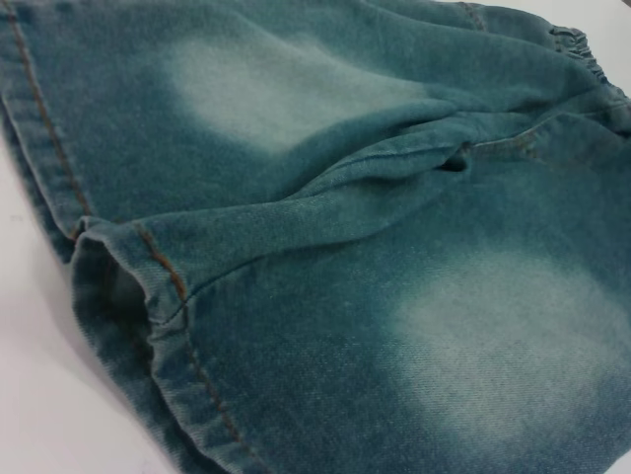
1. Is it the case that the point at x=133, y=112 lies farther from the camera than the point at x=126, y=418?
yes
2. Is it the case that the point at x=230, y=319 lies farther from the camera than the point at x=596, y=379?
no
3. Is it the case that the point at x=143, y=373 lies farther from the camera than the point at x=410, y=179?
no
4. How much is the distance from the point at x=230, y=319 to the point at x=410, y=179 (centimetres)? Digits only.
13.6
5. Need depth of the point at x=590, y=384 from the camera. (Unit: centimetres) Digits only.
28.8
